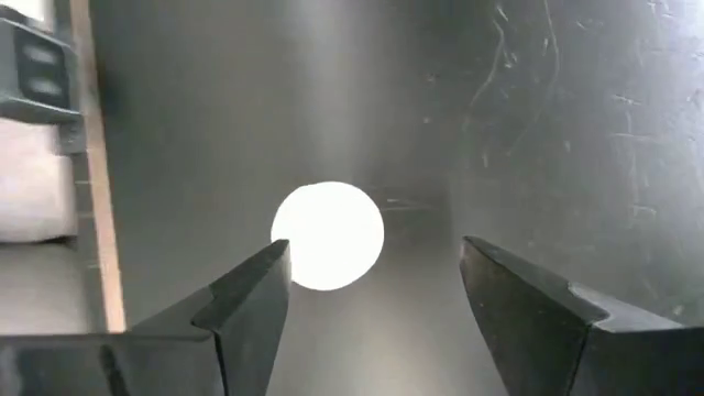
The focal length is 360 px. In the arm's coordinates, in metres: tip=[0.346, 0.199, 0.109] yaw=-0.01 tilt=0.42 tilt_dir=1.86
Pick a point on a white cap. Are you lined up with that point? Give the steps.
White cap: at (328, 235)
Spot straight below the gripper: (392, 233)
Error right in the image ≈ -0.025 m
Error up in the image ≈ 0.003 m
Image right, in the arm's axes = (cos(yaw), sin(yaw)) = (cos(-0.01), sin(-0.01)) = (1.000, -0.010)
Image up, in the arm's axes = (-sin(yaw), cos(yaw)) = (0.010, 1.000)
Move = error right × image right + error up × image up = -0.025 × (1.000, -0.010) + 0.003 × (0.010, 1.000) = (-0.025, 0.003) m
New position = tip + move = (0.346, 0.199) + (-0.025, 0.003) = (0.321, 0.202) m
Length of the move = √((-0.025)² + 0.003²) = 0.025 m
Lined up (within 0.02 m)? 0.025 ≥ 0.02, so no
